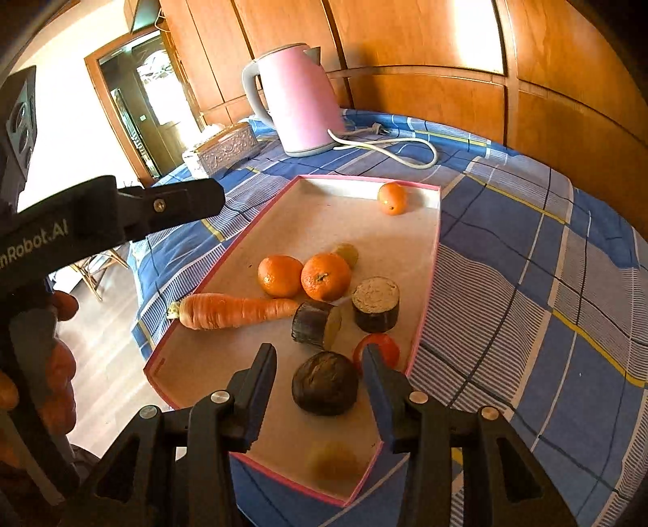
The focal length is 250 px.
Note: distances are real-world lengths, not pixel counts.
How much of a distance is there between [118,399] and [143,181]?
7.123 ft

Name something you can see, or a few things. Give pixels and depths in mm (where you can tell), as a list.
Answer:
- carrot [235, 311]: 189 mm
- red fruit [384, 348]
- pink-rimmed tray [230, 253]: 241 mm
- dark brown round fruit [325, 383]: 137 mm

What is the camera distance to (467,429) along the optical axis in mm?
62

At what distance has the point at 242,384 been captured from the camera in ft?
0.278

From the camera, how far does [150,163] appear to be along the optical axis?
2.927 metres

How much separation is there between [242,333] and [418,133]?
0.495 meters

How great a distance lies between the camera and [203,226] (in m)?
0.364

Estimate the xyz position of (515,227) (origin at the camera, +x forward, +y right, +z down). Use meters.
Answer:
(0.219, 0.230, -0.065)

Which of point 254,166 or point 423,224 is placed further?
point 254,166

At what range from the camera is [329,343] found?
172 mm

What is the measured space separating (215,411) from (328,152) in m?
0.483

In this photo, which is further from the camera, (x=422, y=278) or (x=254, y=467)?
(x=422, y=278)

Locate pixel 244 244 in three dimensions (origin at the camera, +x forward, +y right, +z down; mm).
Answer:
(256, -78, -41)

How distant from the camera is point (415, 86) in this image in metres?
0.358

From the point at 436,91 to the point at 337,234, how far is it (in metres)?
0.389

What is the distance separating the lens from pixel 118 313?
1.196 meters

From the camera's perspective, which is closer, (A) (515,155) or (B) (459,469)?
(B) (459,469)

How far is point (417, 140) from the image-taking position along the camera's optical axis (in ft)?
1.302
